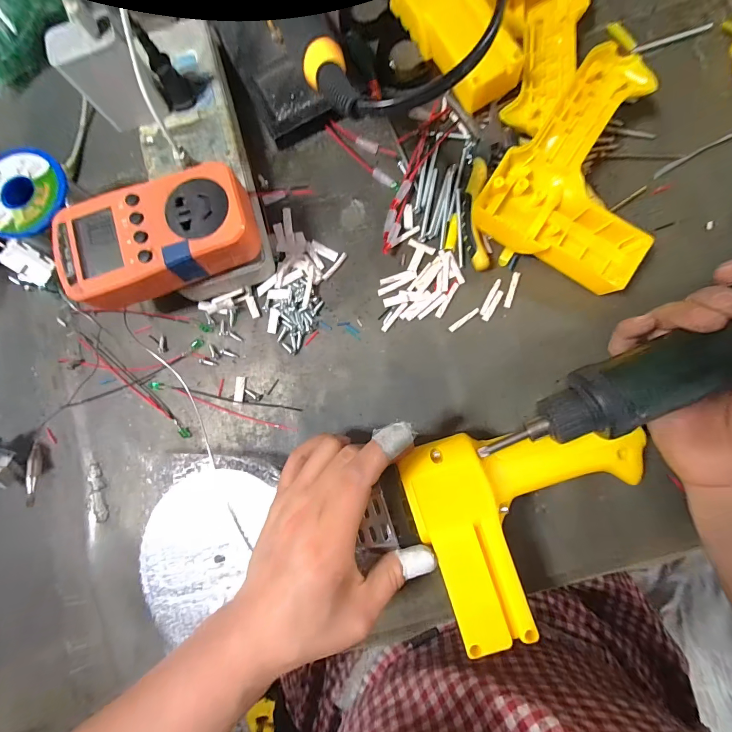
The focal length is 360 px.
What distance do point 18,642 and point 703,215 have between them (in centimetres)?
60.5

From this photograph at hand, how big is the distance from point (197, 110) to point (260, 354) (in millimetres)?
198

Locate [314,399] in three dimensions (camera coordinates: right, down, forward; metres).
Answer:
(-0.040, 0.026, 0.273)

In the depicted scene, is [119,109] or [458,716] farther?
[119,109]

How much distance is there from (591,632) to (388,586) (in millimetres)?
229

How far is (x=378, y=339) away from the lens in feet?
0.901

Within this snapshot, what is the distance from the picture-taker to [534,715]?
179 millimetres

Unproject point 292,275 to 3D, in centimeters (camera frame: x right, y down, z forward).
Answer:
(-5.8, -7.1, 28.1)

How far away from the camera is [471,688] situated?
0.693 feet

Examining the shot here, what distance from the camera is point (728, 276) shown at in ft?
0.651

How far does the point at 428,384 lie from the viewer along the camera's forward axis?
26.8 centimetres

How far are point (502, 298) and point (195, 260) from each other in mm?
220

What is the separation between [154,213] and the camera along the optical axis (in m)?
0.230

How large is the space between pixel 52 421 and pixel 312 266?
9.63 inches

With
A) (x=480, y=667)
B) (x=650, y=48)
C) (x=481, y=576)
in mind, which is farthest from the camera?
(x=650, y=48)

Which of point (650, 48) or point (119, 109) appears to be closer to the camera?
point (119, 109)

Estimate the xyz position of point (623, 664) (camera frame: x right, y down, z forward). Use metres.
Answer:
(0.212, 0.247, 0.293)

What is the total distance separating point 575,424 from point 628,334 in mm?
72

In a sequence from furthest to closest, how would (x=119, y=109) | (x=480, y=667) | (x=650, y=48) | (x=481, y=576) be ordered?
(x=650, y=48)
(x=119, y=109)
(x=480, y=667)
(x=481, y=576)

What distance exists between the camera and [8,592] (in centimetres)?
27.1

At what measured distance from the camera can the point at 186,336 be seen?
11.29 inches

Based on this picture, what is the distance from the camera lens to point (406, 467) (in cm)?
21.9

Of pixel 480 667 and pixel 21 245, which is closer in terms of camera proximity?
pixel 480 667
